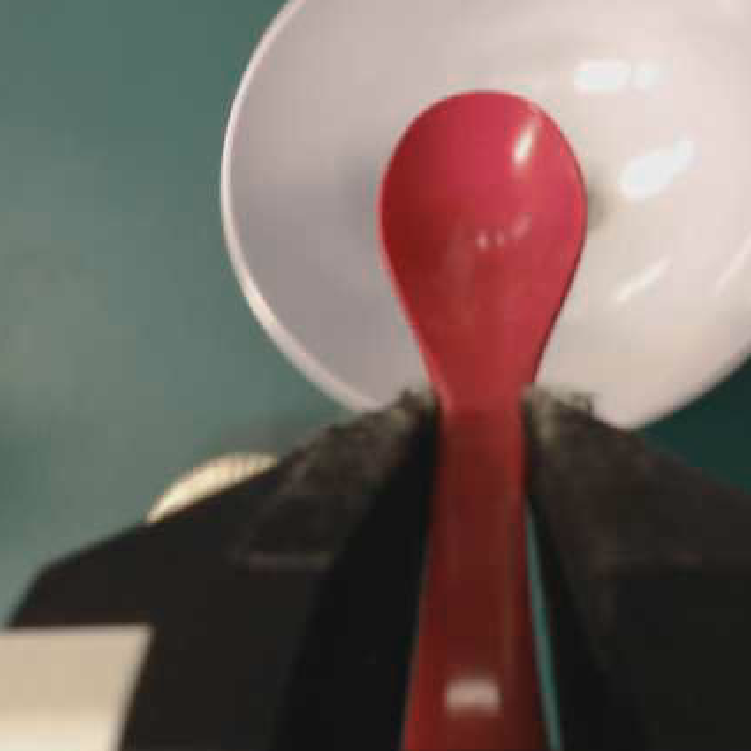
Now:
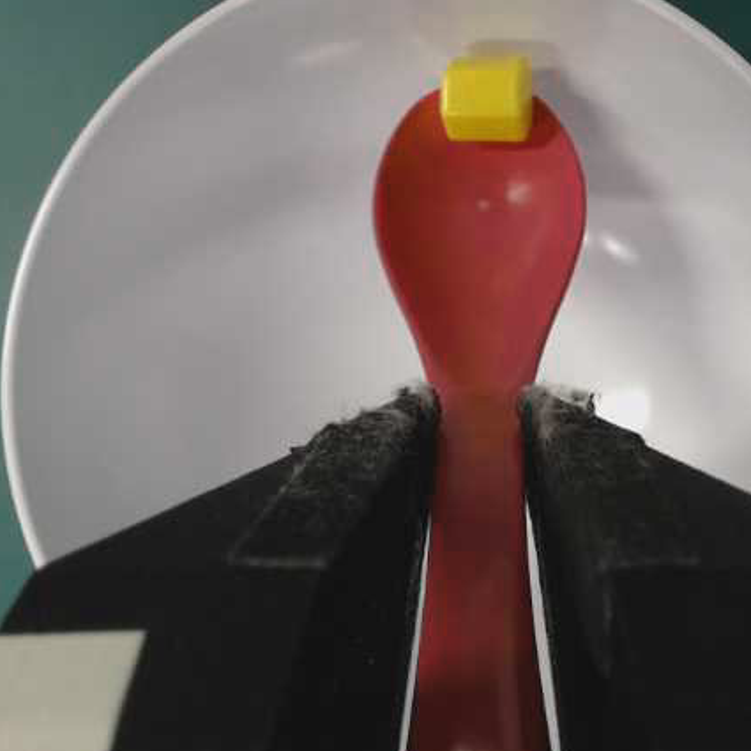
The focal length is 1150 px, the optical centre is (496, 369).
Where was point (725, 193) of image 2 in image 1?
[717, 72]
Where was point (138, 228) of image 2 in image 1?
[297, 66]
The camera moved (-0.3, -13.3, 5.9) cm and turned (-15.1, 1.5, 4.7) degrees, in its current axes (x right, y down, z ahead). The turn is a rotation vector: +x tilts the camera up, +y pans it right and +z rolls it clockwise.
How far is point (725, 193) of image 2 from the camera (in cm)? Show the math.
In image 1: (717, 72)
Lens distortion: small
Corrected for the turn = (717, 72) rotated by (15.1, -1.5, -4.7) degrees = (668, -300)
Disparity in y = -300 − 193 = -493 px
Pixels from centre = -300 − 369 = -669 px
Depth = (focal length × move down − pixels from centre × move ahead) / disparity = (1150 × (-13.3) − (-669) × 5.9) / (-493) = (-15295 − (-3947.1)) / (-493) = -11347.9 / (-493) = 23.0 cm
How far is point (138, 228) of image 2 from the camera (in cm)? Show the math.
In image 1: (297, 66)
Lens distortion: small
Corrected for the turn = (297, 66) rotated by (15.1, -1.5, -4.7) degrees = (201, -272)
Disparity in y = -272 − 228 = -500 px
Pixels from centre = -272 − 369 = -641 px
Depth = (focal length × move down − pixels from centre × move ahead) / disparity = (1150 × (-13.3) − (-641) × 5.9) / (-500) = (-15295 − (-3781.9)) / (-500) = -11513.1 / (-500) = 23.0 cm
